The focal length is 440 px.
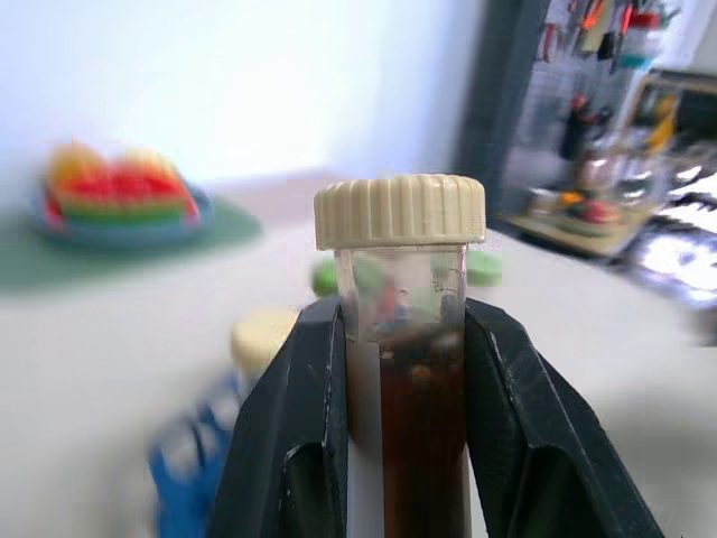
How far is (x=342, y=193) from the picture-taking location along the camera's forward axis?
82mm

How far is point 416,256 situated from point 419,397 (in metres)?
0.026

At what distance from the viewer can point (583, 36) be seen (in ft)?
3.846

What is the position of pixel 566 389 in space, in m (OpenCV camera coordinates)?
(0.032, 0.018, 0.067)

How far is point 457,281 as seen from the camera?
0.083 metres

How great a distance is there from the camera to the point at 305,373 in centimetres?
6.9

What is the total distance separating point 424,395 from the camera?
0.261 feet

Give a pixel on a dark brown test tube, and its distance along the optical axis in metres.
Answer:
(421, 392), 0.080 metres

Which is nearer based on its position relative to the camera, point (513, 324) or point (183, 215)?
point (513, 324)

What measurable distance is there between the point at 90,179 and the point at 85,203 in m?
0.055

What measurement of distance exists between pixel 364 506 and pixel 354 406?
20 mm

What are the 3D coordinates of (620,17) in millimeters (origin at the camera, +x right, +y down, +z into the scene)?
(766, -749, 1276)

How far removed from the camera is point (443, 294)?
81 mm

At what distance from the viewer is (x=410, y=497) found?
0.081 m

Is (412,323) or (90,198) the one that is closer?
(412,323)

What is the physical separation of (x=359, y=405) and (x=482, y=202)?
1.80 inches

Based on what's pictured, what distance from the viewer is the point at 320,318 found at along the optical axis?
84 millimetres

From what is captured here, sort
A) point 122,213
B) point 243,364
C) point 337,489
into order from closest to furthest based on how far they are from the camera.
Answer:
point 337,489, point 243,364, point 122,213
